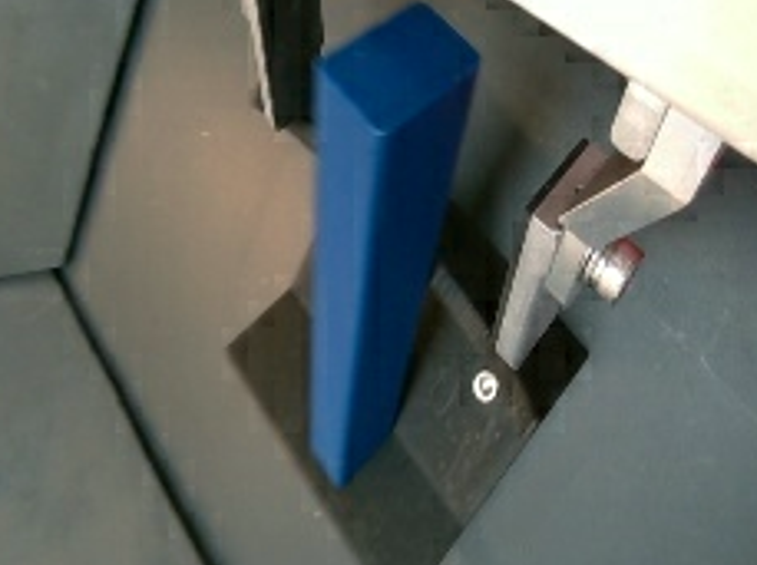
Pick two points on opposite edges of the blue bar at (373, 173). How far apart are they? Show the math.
Real size ≈ 14.4 cm
Endpoints: (313, 448), (411, 6)
Size in the image = √((411 - 313)² + (448 - 6)²) = 453 px
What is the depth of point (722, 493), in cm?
17.6
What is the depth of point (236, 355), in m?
0.246
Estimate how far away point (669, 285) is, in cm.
17.9
